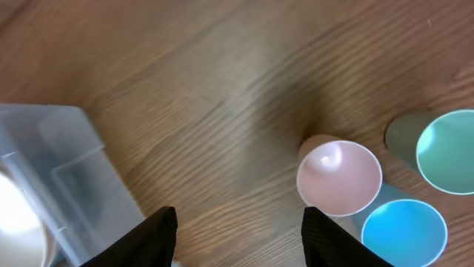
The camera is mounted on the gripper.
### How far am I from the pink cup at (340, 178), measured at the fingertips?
The fingertips are 22.2 centimetres from the pink cup at (340, 178).

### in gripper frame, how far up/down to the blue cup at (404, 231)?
The TCP, moving up or down in gripper coordinates to center on the blue cup at (404, 231), needs to go 13.3 centimetres down.

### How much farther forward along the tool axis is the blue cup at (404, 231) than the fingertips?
About 11.9 centimetres.

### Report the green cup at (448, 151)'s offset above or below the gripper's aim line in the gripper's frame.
The TCP, moving up or down in the tool frame to center on the green cup at (448, 151), needs to go 5.7 centimetres down.

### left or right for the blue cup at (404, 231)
Hmm, right.

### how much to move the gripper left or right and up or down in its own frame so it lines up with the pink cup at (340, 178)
To line the gripper up with the pink cup at (340, 178) in its own frame, it should move 12.2 centimetres right and 9.3 centimetres down.

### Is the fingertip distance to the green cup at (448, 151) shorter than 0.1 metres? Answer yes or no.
No.

